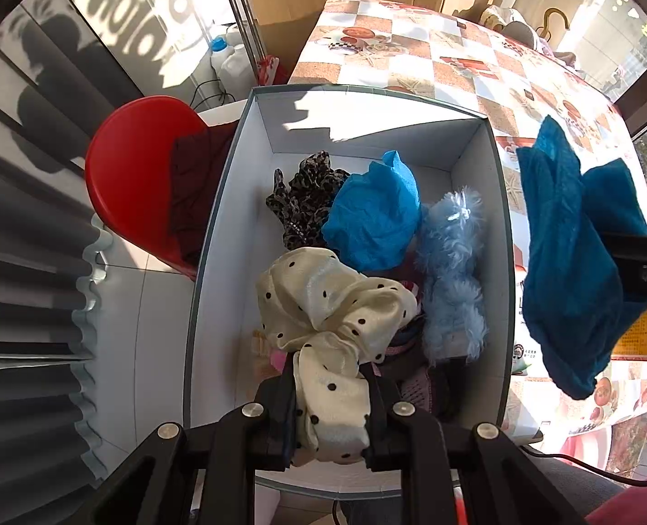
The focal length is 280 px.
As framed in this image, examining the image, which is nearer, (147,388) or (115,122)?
(115,122)

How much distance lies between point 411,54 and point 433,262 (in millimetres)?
357

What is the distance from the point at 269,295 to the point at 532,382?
0.295 meters

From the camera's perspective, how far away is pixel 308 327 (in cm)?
9.6

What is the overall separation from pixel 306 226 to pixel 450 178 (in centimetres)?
17.0

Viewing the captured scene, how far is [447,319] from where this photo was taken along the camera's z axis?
178 mm

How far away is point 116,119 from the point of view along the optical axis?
0.352m

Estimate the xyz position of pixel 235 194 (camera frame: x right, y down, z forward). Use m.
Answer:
(-0.066, -0.053, 0.202)

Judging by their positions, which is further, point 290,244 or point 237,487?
point 290,244

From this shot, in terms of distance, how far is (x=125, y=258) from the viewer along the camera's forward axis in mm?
868

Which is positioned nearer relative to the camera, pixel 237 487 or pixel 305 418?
pixel 237 487

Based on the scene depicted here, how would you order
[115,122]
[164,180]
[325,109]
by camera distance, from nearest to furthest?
[325,109]
[115,122]
[164,180]

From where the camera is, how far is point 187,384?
14.5cm

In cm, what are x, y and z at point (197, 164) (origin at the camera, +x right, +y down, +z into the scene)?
(-26.6, -21.3, 53.1)

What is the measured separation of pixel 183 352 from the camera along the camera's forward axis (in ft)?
2.522

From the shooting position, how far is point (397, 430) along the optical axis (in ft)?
0.221

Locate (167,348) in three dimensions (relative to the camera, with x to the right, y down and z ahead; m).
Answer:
(-0.508, 0.267, 0.776)

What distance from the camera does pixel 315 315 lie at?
0.305ft

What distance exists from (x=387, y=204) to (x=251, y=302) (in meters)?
0.148

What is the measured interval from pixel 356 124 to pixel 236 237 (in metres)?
0.148

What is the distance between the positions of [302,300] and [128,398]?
3.469 ft

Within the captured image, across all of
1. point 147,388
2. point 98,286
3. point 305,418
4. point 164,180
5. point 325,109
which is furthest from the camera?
point 98,286

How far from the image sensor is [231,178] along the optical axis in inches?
7.40
